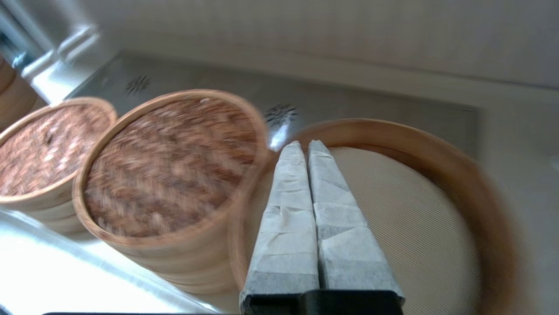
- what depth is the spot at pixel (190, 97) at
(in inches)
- Approx. 17.8 in
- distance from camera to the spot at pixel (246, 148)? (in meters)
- Approx. 0.376 m
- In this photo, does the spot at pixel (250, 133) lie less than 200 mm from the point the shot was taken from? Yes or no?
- No
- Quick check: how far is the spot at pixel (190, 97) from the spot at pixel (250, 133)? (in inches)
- Approx. 5.4 in
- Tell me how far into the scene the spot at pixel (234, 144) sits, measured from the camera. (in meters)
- Approx. 0.383 m
